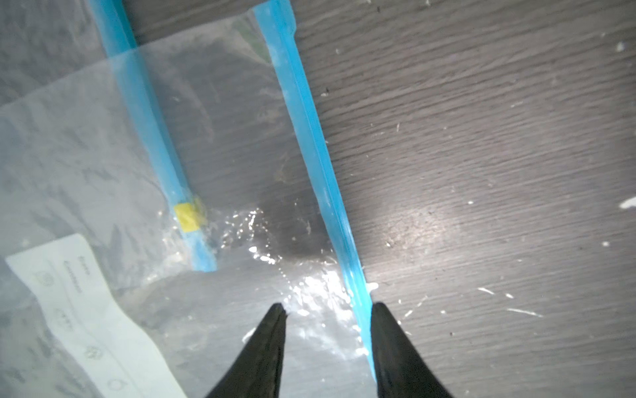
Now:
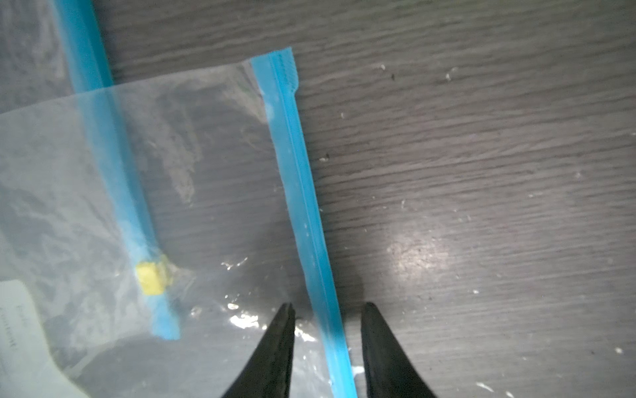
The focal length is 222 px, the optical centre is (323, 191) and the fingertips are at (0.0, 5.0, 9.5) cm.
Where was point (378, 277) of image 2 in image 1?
[382, 198]
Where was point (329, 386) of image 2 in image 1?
[349, 301]
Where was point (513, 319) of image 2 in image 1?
[506, 224]
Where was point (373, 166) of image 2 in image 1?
[369, 95]
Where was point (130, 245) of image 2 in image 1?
[167, 191]
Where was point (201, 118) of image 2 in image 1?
[216, 69]
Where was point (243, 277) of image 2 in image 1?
[266, 211]
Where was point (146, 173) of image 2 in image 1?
[174, 126]
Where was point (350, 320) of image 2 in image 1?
[361, 241]
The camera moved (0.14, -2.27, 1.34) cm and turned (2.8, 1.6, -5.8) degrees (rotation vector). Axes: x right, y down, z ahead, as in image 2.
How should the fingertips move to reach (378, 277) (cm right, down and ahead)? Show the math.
In image 1: (382, 198)
Lens distortion: small, but non-square pixels can throw off triangulation
Estimated depth ≈ 9.3 cm
Right of the camera ≈ 2.3 cm
Down from the camera ≈ 3.4 cm
From the fingertips = (right, down, depth) − fingertips = (2.3, 3.4, 9.3) − (0.0, 5.0, 9.5) = (2.3, -1.6, -0.2) cm
Between the fingers? maybe
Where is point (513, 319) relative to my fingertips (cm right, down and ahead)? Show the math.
In image 1: (506, 224)
Lens distortion: small, but non-square pixels can throw off triangulation
Estimated depth ≈ 9.6 cm
Right of the camera ≈ 8.3 cm
Down from the camera ≈ 5.2 cm
From the fingertips = (right, down, depth) − fingertips = (8.3, 5.2, 9.6) − (0.0, 5.0, 9.5) = (8.3, 0.2, 0.1) cm
Between the fingers? no
